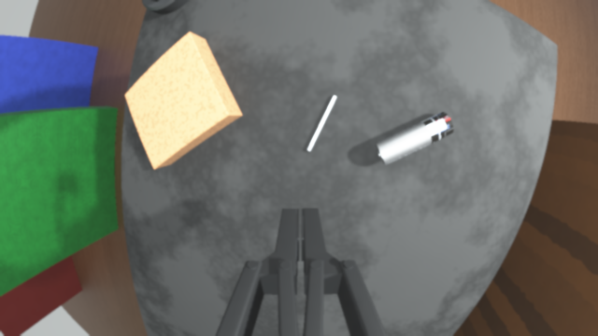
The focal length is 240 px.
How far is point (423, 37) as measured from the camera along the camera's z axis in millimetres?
179

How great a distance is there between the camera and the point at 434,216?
8.26 inches

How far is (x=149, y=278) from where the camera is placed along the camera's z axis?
1.017 ft

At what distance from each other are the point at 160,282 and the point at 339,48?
402mm

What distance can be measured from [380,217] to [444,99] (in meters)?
0.129

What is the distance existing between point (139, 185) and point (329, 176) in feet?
0.813

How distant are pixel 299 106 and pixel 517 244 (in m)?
0.700

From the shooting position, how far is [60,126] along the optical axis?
0.806m

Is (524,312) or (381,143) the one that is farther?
(524,312)

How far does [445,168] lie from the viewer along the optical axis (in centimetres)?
19.9

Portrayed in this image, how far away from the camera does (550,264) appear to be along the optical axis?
300mm

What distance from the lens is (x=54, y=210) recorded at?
82.9 cm

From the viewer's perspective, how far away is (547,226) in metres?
0.347

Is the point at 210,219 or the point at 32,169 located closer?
the point at 210,219

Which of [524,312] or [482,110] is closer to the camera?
[482,110]

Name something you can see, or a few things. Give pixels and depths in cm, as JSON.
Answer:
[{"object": "battery", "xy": [414, 138], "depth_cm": 18.1}, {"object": "box", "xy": [180, 101], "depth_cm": 20.3}]

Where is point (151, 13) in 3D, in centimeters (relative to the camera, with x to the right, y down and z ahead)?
(-18.9, -19.9, 22.2)

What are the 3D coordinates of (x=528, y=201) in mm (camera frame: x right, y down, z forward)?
(263, 38, 183)
